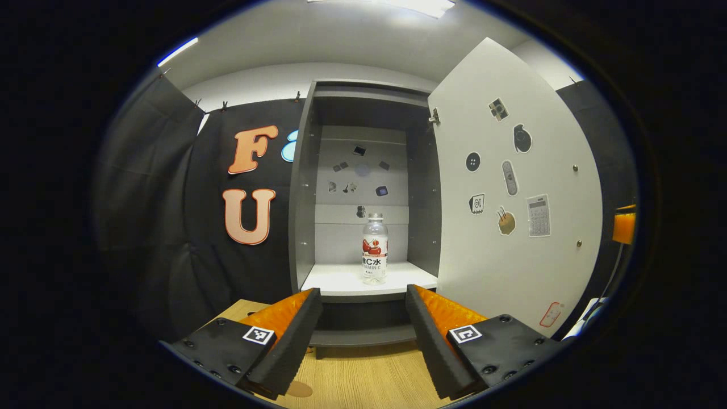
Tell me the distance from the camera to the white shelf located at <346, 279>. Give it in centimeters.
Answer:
47.4
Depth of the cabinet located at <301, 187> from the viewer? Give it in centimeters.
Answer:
41.4
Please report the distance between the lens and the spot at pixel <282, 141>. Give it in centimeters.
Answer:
91.1
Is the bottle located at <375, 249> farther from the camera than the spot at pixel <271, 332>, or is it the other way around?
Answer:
bottle located at <375, 249>
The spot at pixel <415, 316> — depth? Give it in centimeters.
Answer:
10.5
